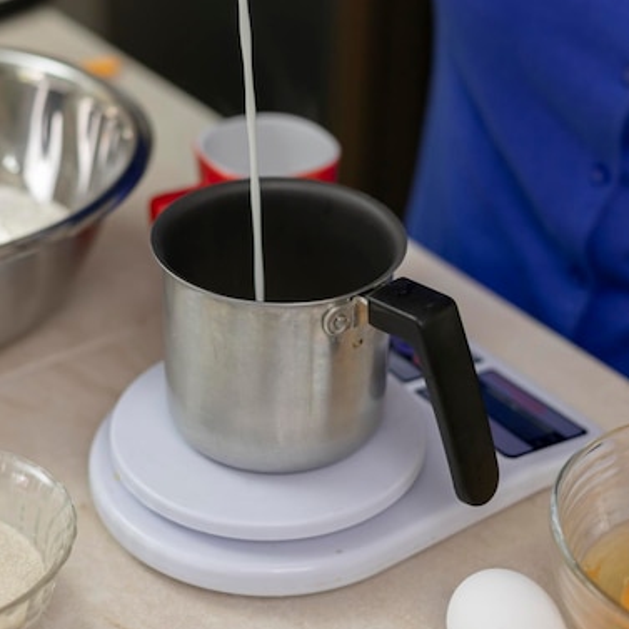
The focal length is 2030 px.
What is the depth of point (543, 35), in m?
1.211
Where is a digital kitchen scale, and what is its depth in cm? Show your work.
Pixel: (321, 501)
Edges: (100, 516), (596, 431)
Size in pixels = √((596 - 100)² + (516 - 431)²) = 503 px
Real size ≈ 23.1 cm
Distance = focal length × real size / size in pixels = 2030 × 23.1 / 503 = 93.2 cm
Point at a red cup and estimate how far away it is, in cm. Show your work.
Pixel: (272, 152)
Edges: (154, 196), (336, 139)
Size in pixels = √((336 - 154)² + (196 - 139)²) = 191 px
Real size ≈ 11.2 cm
Distance = focal length × real size / size in pixels = 2030 × 11.2 / 191 = 119.0 cm
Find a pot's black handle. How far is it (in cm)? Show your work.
Pixel: (444, 379)
Edges: (402, 279), (491, 496)
Size in pixels = √((491 - 402)² + (496 - 279)²) = 235 px
Real size ≈ 9.9 cm
Distance = focal length × real size / size in pixels = 2030 × 9.9 / 235 = 85.5 cm
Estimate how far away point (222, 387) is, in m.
0.915
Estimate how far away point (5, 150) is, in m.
1.271
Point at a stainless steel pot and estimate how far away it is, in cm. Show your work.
Pixel: (306, 332)
Edges: (155, 226), (496, 466)
Size in pixels = √((496 - 155)² + (466 - 226)²) = 417 px
Real size ≈ 18.9 cm
Distance = focal length × real size / size in pixels = 2030 × 18.9 / 417 = 92.0 cm
